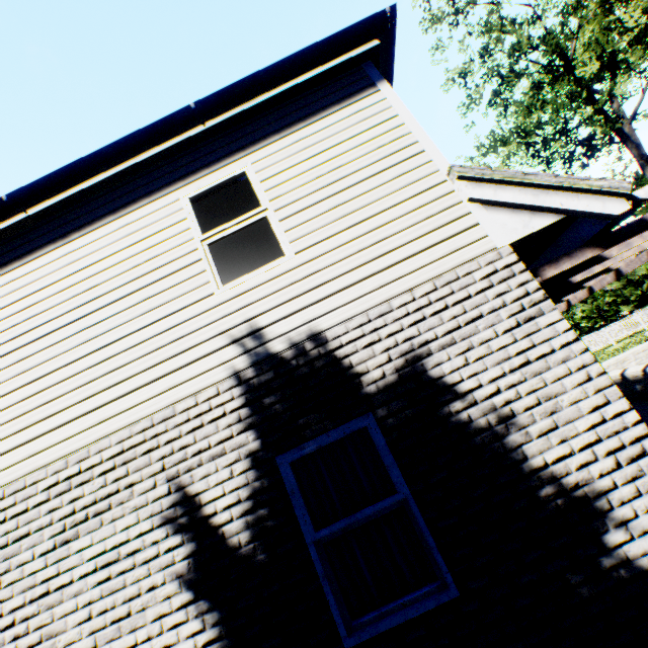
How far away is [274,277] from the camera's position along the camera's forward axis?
374 centimetres

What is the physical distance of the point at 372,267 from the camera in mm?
3596

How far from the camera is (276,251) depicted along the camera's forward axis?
7453 millimetres

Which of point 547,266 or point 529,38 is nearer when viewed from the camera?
point 547,266

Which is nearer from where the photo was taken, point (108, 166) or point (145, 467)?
point (145, 467)

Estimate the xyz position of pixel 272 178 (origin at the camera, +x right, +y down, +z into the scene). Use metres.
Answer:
(-0.65, -1.86, 4.15)

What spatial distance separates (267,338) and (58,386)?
2.53 meters

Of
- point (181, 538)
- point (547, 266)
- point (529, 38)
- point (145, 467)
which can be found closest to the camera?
point (181, 538)

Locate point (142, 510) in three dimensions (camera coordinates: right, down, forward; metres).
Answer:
(-1.80, 1.85, 3.21)

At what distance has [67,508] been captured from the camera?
3.33 m

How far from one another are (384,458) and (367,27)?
5.12 meters

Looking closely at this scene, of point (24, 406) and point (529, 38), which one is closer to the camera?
point (24, 406)

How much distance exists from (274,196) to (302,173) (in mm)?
462

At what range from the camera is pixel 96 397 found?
364cm

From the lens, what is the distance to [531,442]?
2889 mm

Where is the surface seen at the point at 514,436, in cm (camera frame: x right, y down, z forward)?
(172, 102, 292)

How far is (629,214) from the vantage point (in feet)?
11.2

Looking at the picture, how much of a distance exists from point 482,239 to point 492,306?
0.77 m

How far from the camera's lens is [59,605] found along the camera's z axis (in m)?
3.08

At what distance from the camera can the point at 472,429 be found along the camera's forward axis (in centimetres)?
299

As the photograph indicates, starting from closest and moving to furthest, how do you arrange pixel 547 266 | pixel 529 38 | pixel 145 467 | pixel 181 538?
1. pixel 181 538
2. pixel 145 467
3. pixel 547 266
4. pixel 529 38

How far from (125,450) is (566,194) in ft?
17.6

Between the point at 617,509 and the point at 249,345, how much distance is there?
11.8ft
